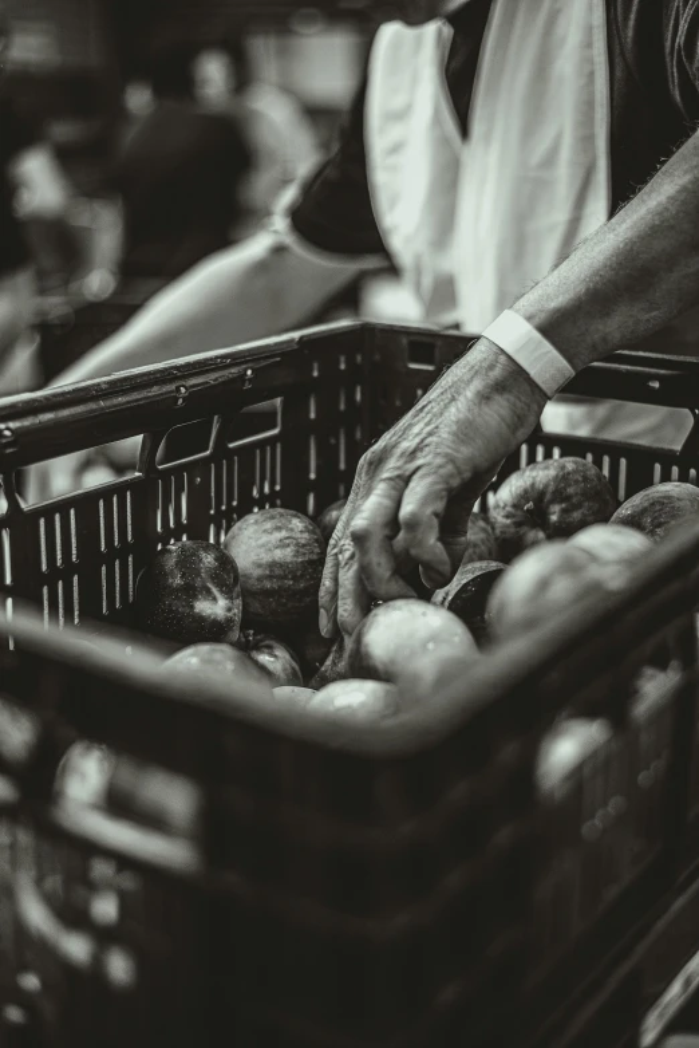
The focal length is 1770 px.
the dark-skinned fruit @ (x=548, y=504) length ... 79 mm
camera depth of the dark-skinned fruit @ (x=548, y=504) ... 1132 mm
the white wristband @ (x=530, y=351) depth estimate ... 984 mm
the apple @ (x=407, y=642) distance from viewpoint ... 939 mm
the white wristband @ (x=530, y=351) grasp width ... 20 mm
